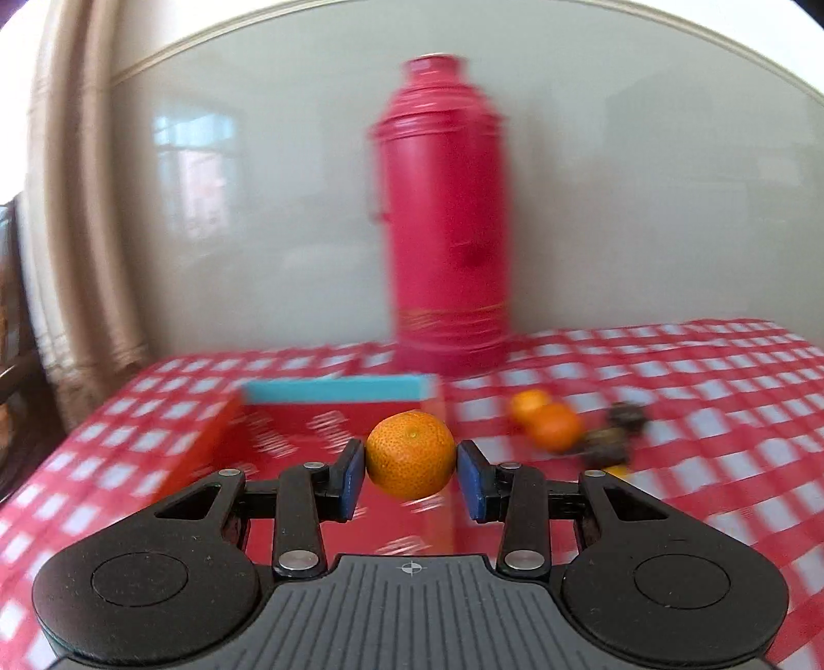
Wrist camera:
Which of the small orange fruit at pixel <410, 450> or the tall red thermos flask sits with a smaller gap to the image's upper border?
the tall red thermos flask
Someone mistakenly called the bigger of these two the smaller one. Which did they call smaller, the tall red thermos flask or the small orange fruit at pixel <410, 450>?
the tall red thermos flask
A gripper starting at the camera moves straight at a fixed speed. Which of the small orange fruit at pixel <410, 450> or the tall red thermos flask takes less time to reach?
the small orange fruit
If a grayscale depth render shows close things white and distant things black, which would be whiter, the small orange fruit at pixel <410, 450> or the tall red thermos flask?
the small orange fruit
